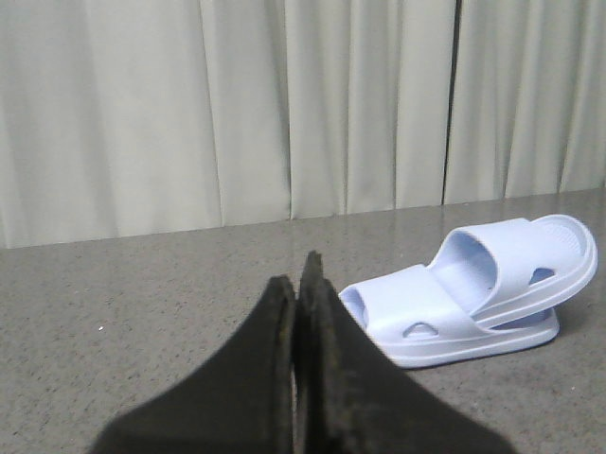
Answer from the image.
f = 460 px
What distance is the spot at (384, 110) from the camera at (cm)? Seen from the camera, the spot at (384, 110) lies at a depth of 80.0 centimetres.
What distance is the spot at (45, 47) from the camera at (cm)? Seen from the camera, the spot at (45, 47) lies at a depth of 64.2 centimetres.
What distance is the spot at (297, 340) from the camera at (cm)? Seen from the camera, the spot at (297, 340) lies at a depth of 11.4 centimetres.
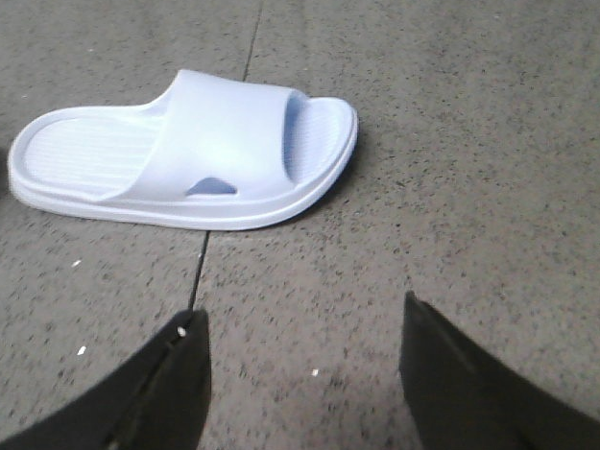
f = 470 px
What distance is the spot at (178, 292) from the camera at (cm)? Seen from the camera, the spot at (178, 292) lies at a depth of 28.4 centimetres.
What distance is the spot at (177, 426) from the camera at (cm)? Seen from the camera, the spot at (177, 426) lies at a depth of 9.2 centimetres.
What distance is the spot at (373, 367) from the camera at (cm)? Seen from the camera, the spot at (373, 367) lies at a depth of 24.9 centimetres.
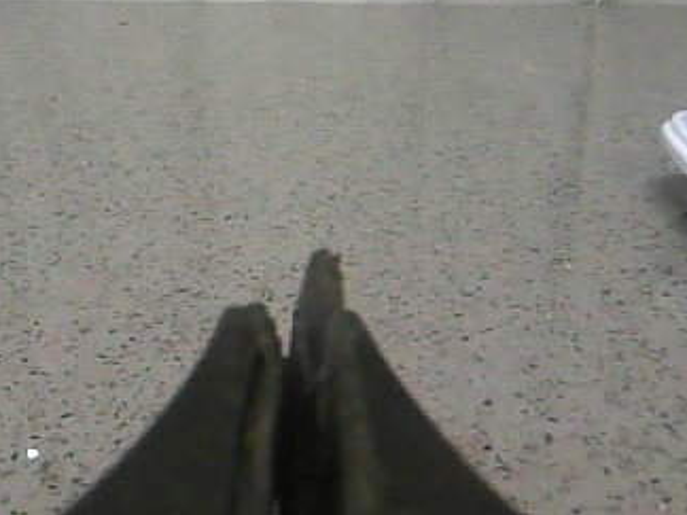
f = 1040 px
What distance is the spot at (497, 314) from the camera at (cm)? Seen from the camera, the spot at (497, 314) lies at a depth of 33.4 centimetres.
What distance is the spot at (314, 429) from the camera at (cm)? Seen from the camera, the spot at (314, 429) lies at a depth of 10.7 centimetres.
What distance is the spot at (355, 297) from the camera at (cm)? Seen from the camera, the spot at (355, 297) lies at a depth of 34.2 centimetres.
